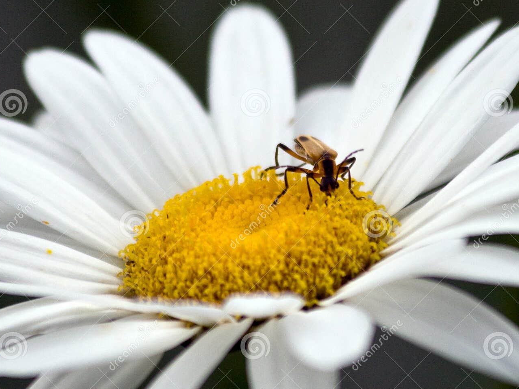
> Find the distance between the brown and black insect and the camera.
approximately 0.088 m
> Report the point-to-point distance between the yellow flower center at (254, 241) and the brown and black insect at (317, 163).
approximately 0.011 m
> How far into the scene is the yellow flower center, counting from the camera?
approximately 0.081 m
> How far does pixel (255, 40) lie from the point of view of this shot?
approximately 0.105 m
